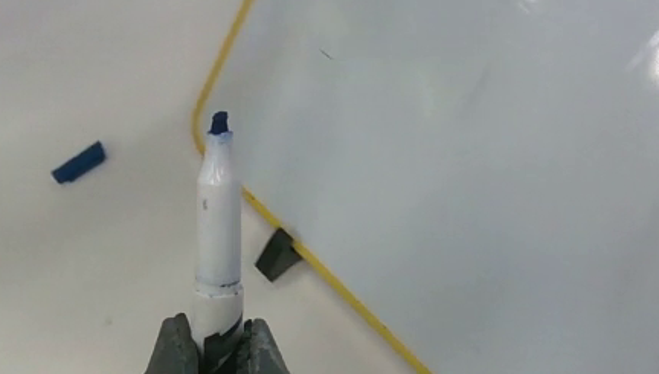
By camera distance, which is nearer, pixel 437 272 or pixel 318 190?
pixel 437 272

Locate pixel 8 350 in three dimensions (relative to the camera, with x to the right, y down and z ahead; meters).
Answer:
(-0.198, 0.100, 0.376)

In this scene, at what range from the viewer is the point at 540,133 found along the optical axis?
0.33m

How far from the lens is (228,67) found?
432mm

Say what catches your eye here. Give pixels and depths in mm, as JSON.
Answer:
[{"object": "white marker", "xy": [218, 217], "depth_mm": 112}, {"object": "small blue cap", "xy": [78, 164], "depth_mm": 451}]

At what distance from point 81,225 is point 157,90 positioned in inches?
5.07

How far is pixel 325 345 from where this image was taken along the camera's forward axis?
0.40m

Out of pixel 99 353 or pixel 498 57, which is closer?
pixel 498 57

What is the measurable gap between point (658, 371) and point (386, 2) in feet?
0.73

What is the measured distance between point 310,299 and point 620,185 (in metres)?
0.19

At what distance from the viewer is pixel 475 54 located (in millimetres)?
344

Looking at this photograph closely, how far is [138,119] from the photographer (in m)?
0.49

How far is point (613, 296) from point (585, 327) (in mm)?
20

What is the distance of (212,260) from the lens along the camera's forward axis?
4.49 inches

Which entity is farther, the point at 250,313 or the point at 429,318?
the point at 250,313

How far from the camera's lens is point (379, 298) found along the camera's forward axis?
383mm

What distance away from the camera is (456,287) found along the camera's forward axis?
1.171ft

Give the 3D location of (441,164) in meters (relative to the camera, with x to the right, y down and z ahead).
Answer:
(0.056, -0.011, 0.358)
